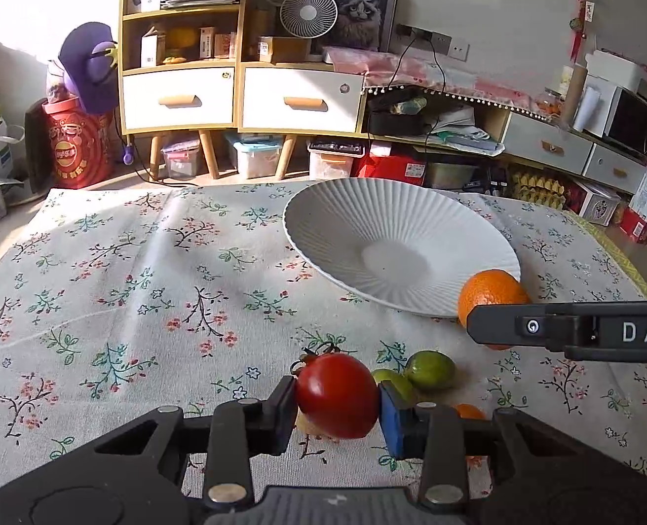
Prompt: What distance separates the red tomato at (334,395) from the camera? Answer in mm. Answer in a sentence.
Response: From the viewpoint of this photo, the red tomato at (334,395) is 125 mm away.

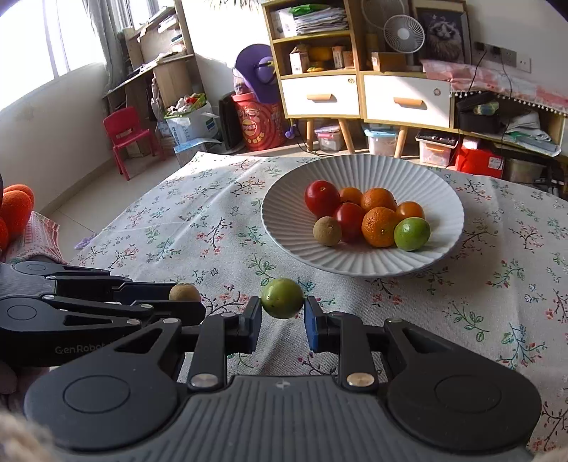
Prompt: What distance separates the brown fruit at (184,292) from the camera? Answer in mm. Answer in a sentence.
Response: From the viewpoint of this photo, the brown fruit at (184,292) is 171 mm away.

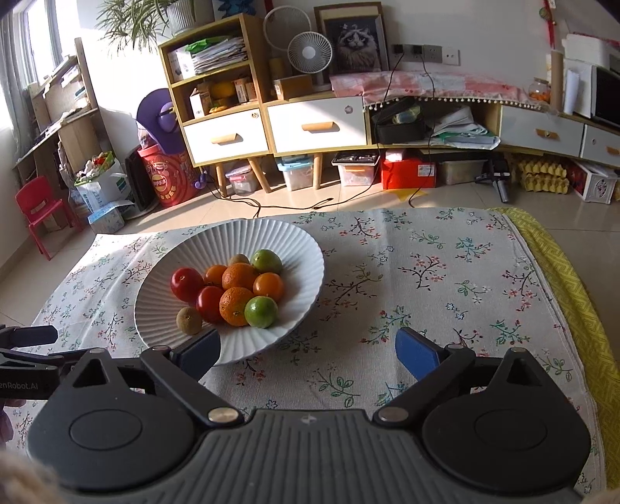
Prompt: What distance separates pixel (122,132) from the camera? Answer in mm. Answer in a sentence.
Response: From the viewpoint of this photo, pixel (122,132) is 1340 mm away.

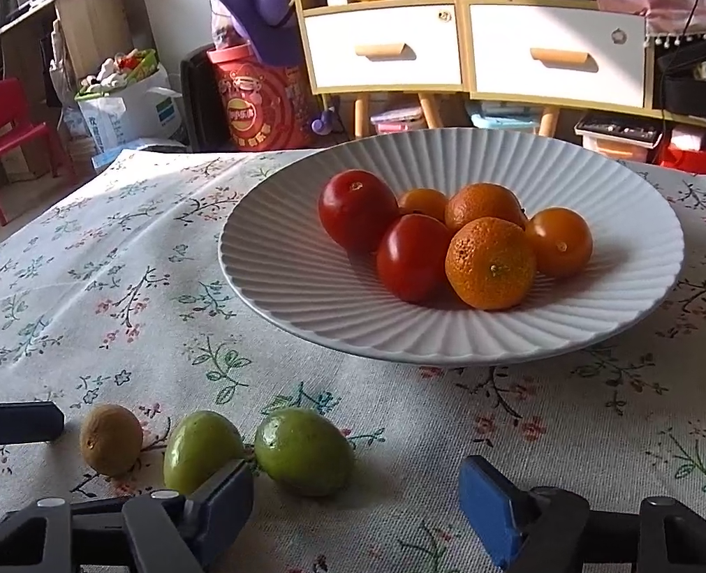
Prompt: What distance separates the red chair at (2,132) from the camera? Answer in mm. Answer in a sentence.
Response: From the viewpoint of this photo, the red chair at (2,132) is 1630 mm away.

